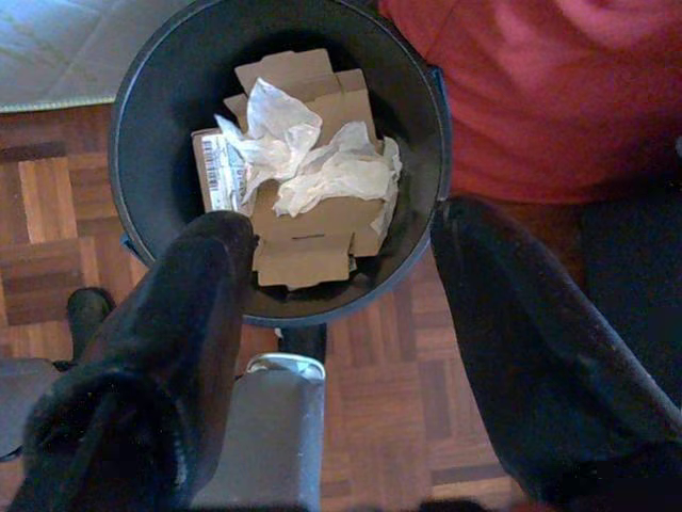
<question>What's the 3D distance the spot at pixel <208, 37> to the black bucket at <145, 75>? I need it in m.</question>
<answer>0.071 m</answer>
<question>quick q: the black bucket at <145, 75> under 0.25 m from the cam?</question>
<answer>nope</answer>
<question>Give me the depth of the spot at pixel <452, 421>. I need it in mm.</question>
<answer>673 mm</answer>
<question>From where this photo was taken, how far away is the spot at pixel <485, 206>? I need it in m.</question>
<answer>0.085 m</answer>
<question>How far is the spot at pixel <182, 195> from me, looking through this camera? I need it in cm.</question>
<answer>48.1 cm</answer>
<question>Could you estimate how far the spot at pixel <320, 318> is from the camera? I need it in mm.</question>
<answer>363 mm</answer>
